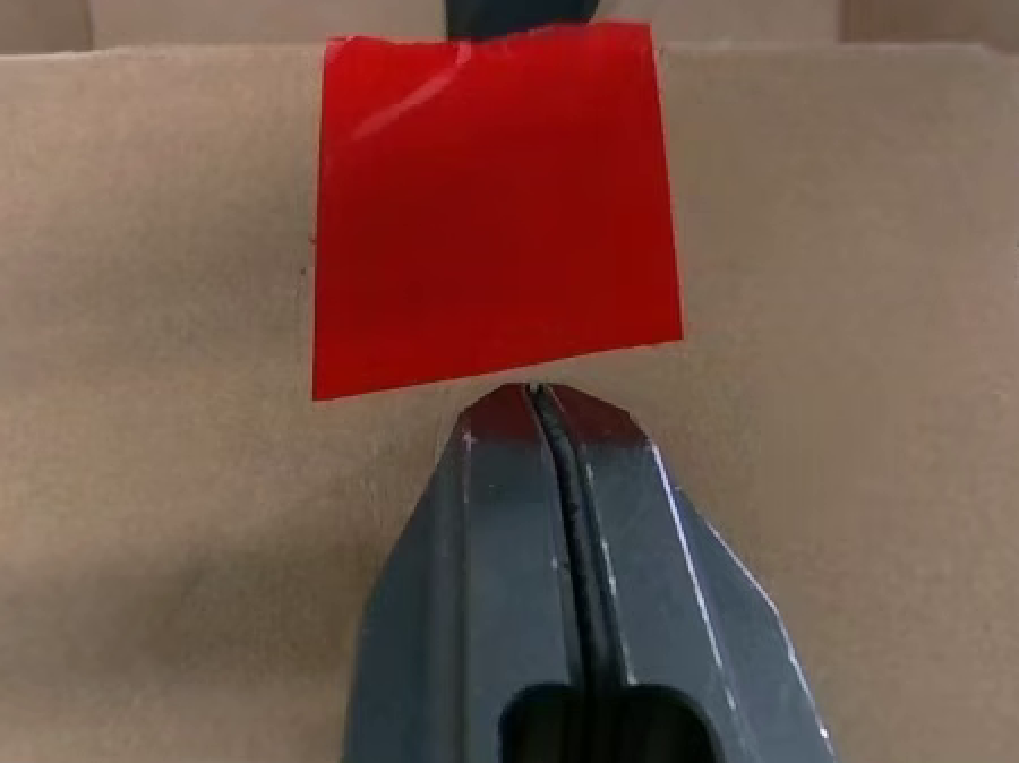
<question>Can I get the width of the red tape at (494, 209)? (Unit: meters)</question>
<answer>That'd be about 0.045 meters.</answer>
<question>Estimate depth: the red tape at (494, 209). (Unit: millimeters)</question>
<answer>115 millimeters from the camera.</answer>
